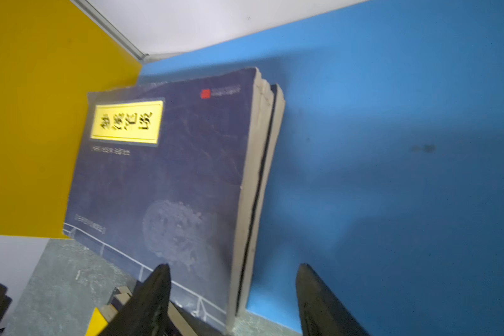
Input: In the camera image, if the gripper moves a little to the right, is it moving toward or away from the top navy book?
Output: away from
Input: Would you agree or disagree with calling it a mistake to say the top navy book is right of the gripper from the camera's view?
Output: agree
